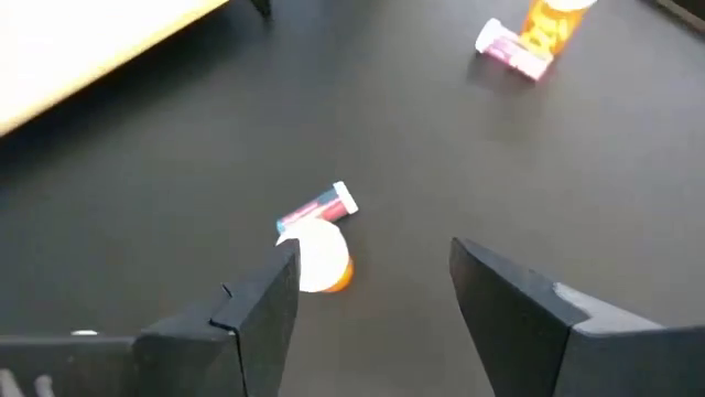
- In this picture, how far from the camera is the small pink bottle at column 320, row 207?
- approximately 0.284 meters
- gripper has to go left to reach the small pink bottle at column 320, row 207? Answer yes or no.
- yes
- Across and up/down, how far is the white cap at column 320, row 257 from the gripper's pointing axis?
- left by 0.030 meters and down by 0.058 meters
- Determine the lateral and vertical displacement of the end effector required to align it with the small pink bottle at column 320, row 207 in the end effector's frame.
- left by 0.035 meters and down by 0.052 meters
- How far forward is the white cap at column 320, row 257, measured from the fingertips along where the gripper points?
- approximately 0.101 meters
